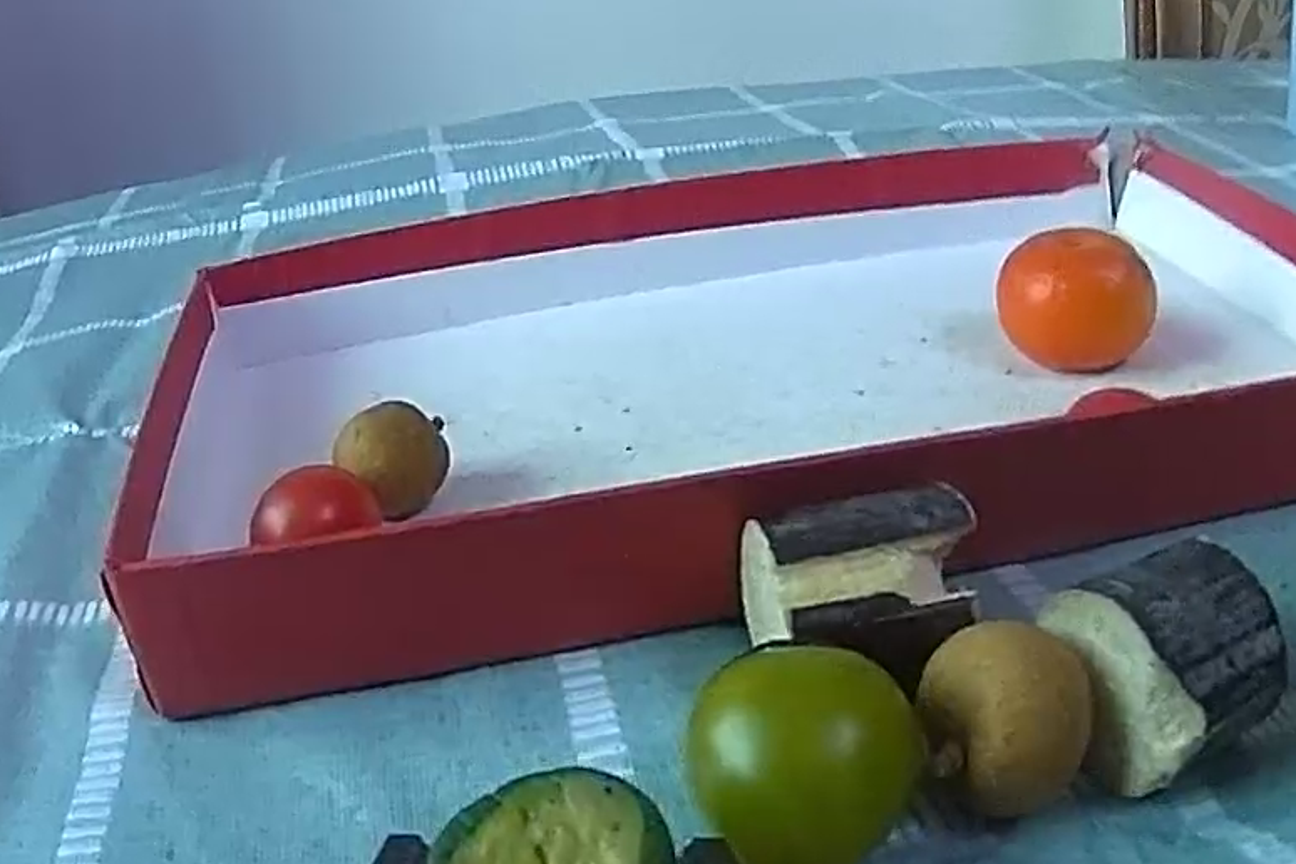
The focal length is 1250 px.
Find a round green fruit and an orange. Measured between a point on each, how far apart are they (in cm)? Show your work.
Round green fruit: pixel (806, 745), depth ≈ 16.6 cm
Orange: pixel (1075, 292), depth ≈ 30.2 cm
Difference across the image ≈ 13.9 cm
Depth difference = 30.2 − 16.6 = 13.6 cm
Distance = √(difference across the image² + depth difference²) = √(13.9² + 13.6²) = 19.4 cm
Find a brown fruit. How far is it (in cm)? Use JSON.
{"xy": [1000, 700], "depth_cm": 17.8}
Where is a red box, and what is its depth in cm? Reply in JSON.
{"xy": [647, 367], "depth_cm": 34.2}
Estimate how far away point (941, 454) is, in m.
0.221
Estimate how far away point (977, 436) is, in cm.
22.0
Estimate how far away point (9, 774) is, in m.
0.219
